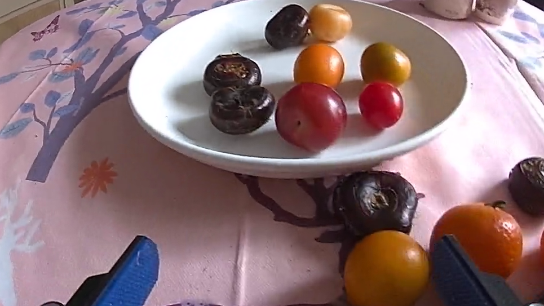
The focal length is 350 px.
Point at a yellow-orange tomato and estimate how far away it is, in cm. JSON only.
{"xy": [387, 273], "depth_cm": 12.6}
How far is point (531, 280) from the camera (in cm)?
14.3
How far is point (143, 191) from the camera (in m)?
0.198
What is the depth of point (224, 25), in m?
0.322
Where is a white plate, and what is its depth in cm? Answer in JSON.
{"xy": [169, 79], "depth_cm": 26.5}
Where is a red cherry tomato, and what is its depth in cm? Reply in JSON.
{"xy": [381, 105], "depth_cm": 20.8}
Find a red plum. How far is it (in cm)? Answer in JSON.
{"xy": [312, 115], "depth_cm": 18.6}
